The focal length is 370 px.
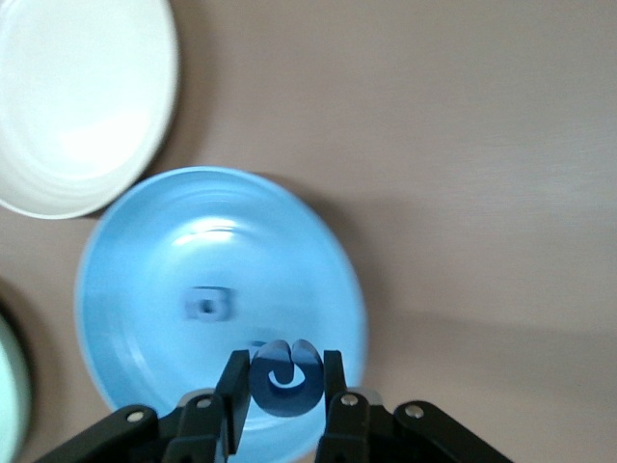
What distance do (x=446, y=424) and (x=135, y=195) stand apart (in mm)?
223

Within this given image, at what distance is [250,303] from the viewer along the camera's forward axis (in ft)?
0.83

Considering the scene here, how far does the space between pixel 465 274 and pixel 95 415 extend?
0.30 metres

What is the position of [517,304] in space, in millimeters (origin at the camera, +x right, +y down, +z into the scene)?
(121, 42, 217)

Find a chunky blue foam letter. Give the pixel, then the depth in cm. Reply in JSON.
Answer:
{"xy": [285, 378], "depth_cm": 14.1}

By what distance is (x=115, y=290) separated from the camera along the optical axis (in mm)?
269

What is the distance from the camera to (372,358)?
240 mm

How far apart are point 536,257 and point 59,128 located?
0.34 meters

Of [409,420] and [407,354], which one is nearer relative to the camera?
[409,420]

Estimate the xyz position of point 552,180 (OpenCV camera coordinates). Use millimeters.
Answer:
(136, -29, 207)

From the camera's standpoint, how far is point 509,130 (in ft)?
0.69

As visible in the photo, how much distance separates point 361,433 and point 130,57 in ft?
0.91

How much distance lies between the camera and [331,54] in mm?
231

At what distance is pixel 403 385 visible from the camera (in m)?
0.24

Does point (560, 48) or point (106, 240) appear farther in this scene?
point (106, 240)

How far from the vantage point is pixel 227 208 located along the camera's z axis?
0.807ft

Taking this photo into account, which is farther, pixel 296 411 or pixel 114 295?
pixel 114 295

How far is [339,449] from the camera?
0.09m
